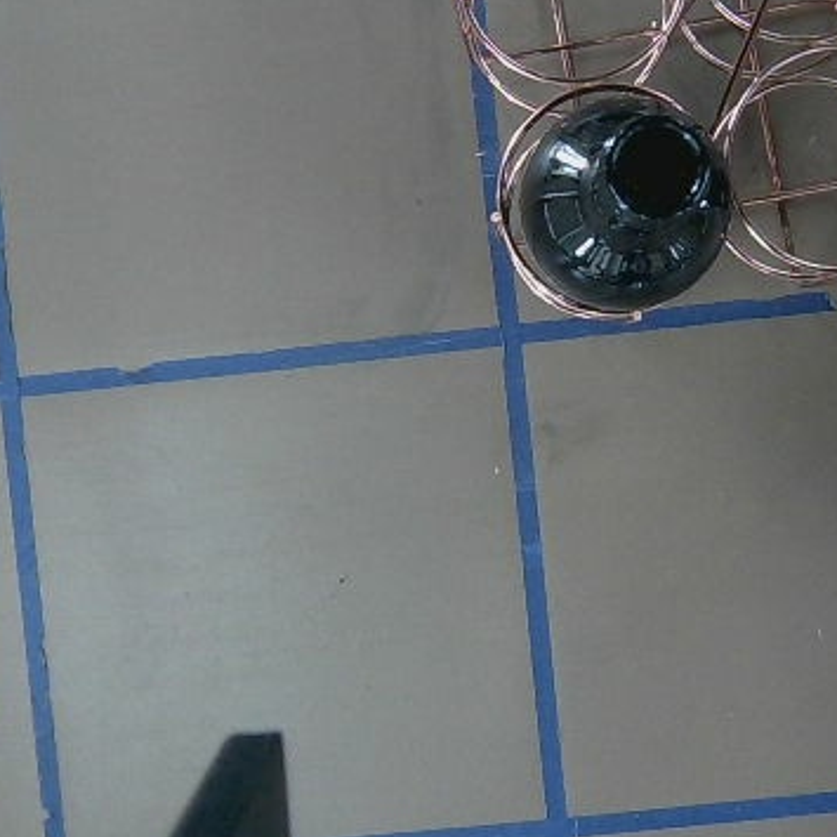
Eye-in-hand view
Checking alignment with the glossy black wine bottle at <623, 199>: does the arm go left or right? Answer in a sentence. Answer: For the glossy black wine bottle at <623, 199>, it's right.
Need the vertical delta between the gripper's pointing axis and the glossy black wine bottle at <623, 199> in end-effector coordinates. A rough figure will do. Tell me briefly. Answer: 85 millimetres up.
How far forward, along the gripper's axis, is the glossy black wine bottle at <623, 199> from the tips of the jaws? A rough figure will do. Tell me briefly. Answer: Looks like 116 millimetres.
